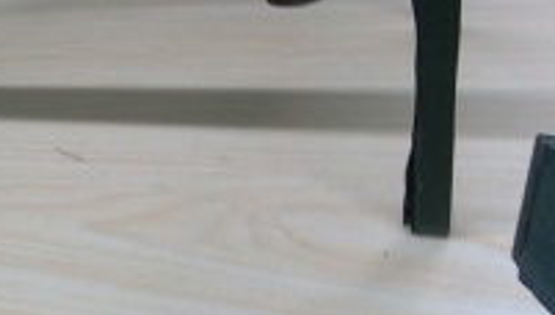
[request] How far off is the spot at pixel (64, 142) from whoever took this picture?
[reply] 34.2 cm
[request] From this vantage point, how far off is the spot at pixel (263, 78)?
[reply] 37.6 cm
[request] Estimate the camera's range to the black table leg at (434, 15).
[reply] 19.4 cm
[request] From the camera, how far is the spot at pixel (327, 183)?
[reply] 28.9 cm
[request] For this image, determine the depth of the spot at pixel (238, 297).
[reply] 23.9 cm
[request] What distance separates the spot at pixel (197, 239) from the camera?
[reply] 26.7 cm
[request] What's the camera's distance to the spot at pixel (363, 117)?
[reply] 33.1 cm
[request] Please tell me the depth of the spot at pixel (437, 261) as seen from the camera.
[reply] 24.7 cm
